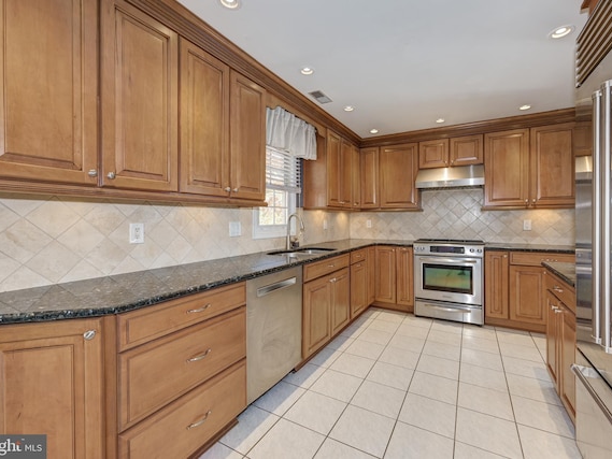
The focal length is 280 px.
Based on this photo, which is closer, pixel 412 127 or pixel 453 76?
pixel 453 76

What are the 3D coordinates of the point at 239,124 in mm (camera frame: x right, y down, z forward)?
(-487, -777, 2124)

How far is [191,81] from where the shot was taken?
178 centimetres

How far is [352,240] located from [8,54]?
3.90m

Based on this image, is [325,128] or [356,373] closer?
[356,373]

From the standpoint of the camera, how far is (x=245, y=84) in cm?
219

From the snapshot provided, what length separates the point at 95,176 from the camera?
4.46 feet

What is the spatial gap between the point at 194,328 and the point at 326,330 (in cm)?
154

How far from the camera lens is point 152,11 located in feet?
5.12

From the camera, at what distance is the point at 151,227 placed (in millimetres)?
1910

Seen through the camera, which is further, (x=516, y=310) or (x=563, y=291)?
(x=516, y=310)

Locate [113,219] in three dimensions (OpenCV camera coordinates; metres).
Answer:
(-1.13, -0.06, 1.73)

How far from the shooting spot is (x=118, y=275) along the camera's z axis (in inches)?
67.6

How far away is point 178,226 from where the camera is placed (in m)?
2.06

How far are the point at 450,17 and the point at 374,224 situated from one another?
10.1 feet

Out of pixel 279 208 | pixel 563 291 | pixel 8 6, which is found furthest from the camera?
pixel 279 208

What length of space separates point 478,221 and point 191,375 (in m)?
3.84

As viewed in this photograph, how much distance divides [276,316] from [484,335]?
2484 mm

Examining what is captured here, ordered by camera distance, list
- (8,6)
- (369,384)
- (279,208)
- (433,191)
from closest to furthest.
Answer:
(8,6) → (369,384) → (279,208) → (433,191)

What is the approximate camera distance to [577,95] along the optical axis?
4.43 ft

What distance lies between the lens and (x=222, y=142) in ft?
6.55

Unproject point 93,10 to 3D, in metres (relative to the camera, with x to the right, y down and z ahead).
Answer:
(-0.96, -0.99, 1.32)

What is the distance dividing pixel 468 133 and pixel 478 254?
1558 mm
